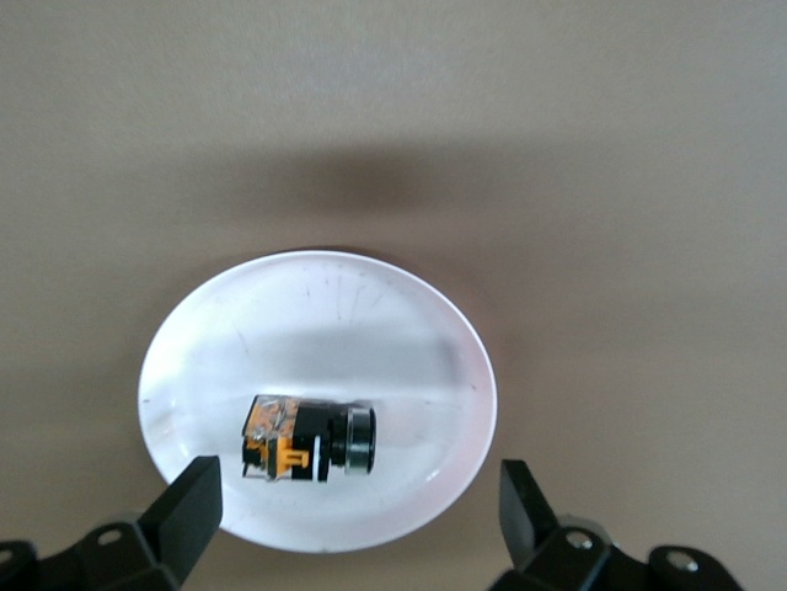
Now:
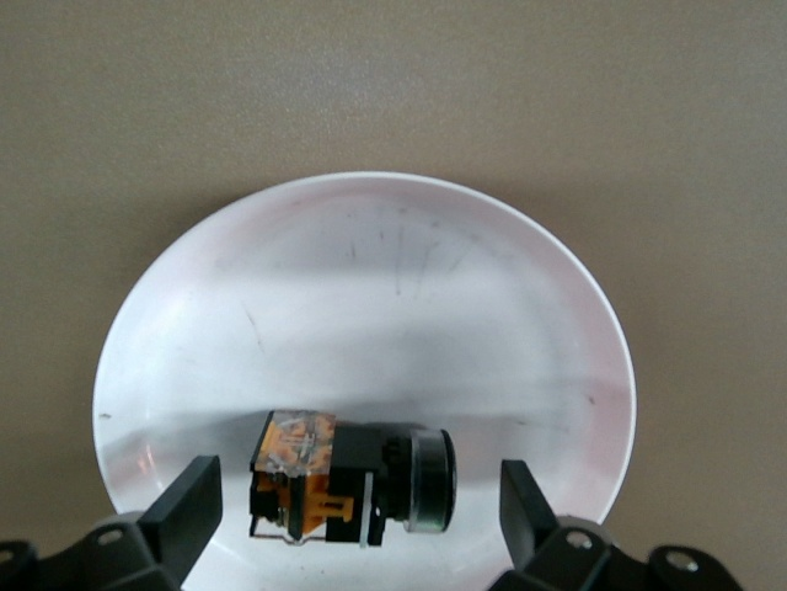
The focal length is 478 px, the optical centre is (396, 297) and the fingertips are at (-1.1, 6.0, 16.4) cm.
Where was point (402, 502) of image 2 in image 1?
[340, 455]
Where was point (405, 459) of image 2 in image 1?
[342, 428]
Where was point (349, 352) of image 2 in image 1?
[307, 357]
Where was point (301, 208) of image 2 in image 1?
[273, 266]
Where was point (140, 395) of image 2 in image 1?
[169, 386]
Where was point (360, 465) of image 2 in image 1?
[312, 432]
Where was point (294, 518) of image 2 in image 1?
[271, 465]
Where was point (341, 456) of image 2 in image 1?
[300, 426]
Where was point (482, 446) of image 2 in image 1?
[400, 417]
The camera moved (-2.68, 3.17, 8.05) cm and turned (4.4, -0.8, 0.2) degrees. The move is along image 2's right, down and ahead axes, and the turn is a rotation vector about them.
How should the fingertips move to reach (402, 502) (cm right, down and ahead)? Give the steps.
Match in image 1: (340, 455)
Lens distortion: small
With the camera's turn undone = (340, 455) rotated by (-4.4, 0.8, -0.2) degrees = (346, 497)
Parallax in x = 346 - 402 = -56 px
Pixels from centre = 346 - 396 = -50 px
Depth = (focal length * move right - pixels from centre * move ahead) / parallax = (478 * (-2.68) - (-50) * 8.05) / (-56) = (-1281.04 - (-402.5)) / (-56) = -878.54 / (-56) = 15.7 cm
Right of the camera = (x - centre x) * depth / focal length = (402 - 396) * 15.7 / 478 = 0.2 cm
Down from the camera = (y - centre y) * depth / focal length = (502 - 297) * 15.7 / 478 = 6.7 cm
Offset = (right, down, depth) - fingertips = (0.2, 6.7, 15.7) - (-1.1, 6.0, 16.4) = (1.3, 0.7, -0.7) cm
Between the fingers? yes
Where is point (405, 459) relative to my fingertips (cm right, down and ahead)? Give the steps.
Match in image 1: (342, 428)
Lens distortion: small
With the camera's turn undone = (342, 428) rotated by (-4.4, 0.8, -0.2) degrees = (348, 468)
Parallax in x = 348 - 405 = -57 px
Pixels from centre = 348 - 396 = -48 px
Depth = (focal length * move right - pixels from centre * move ahead) / parallax = (478 * (-2.68) - (-48) * 8.05) / (-57) = (-1281.04 - (-386.4)) / (-57) = -894.64 / (-57) = 15.7 cm
Right of the camera = (x - centre x) * depth / focal length = (405 - 396) * 15.7 / 478 = 0.3 cm
Down from the camera = (y - centre y) * depth / focal length = (459 - 297) * 15.7 / 478 = 5.3 cm
Offset = (right, down, depth) - fingertips = (0.3, 5.3, 15.7) - (-1.1, 6.0, 16.4) = (1.4, -0.7, -0.7) cm
Between the fingers? yes
